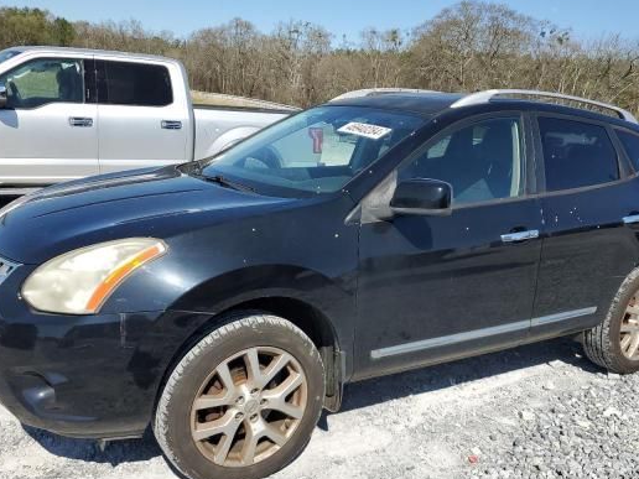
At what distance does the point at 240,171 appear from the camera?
3.71 m

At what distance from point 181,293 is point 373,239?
95cm

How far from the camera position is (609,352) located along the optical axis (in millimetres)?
4201

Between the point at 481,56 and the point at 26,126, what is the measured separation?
35.1m

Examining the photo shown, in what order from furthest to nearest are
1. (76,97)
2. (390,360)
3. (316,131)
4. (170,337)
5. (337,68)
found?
(337,68), (76,97), (316,131), (390,360), (170,337)

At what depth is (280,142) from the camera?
3987mm

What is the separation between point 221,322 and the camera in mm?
2710

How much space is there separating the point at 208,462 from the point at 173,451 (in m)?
0.17

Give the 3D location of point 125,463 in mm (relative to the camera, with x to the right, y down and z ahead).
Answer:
(-887, 1026, 2972)

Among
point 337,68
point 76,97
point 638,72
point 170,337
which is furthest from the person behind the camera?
point 638,72

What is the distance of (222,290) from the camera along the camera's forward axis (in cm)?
264

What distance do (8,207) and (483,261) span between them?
2.45 m

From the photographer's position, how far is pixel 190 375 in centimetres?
261

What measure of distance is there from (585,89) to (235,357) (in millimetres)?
43457

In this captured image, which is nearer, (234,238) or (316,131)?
(234,238)

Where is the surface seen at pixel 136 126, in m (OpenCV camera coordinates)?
(-2.16, -1.33, 7.77)

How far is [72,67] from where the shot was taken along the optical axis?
298 inches

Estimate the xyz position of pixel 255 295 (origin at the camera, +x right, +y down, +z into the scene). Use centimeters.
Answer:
(-27, 23, 274)

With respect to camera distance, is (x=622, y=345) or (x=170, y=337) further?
(x=622, y=345)

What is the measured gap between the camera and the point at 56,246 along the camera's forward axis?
261cm

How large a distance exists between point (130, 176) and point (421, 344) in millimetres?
1883

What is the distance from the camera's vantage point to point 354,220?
301 cm

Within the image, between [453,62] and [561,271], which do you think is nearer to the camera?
[561,271]
